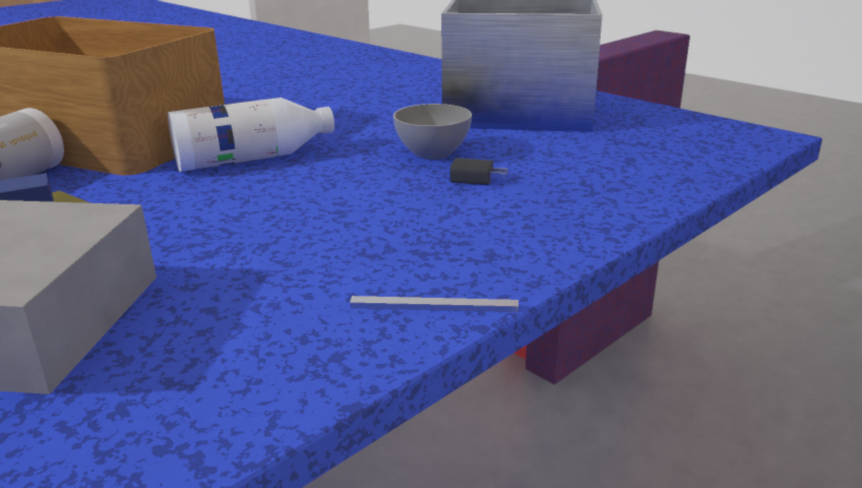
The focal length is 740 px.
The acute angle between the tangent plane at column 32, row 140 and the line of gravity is 20 deg.
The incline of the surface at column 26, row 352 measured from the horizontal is 90 deg.
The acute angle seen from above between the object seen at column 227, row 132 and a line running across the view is 25 deg.
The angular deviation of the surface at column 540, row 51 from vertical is 0 deg.
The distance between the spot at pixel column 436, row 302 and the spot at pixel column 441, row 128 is 298 mm.
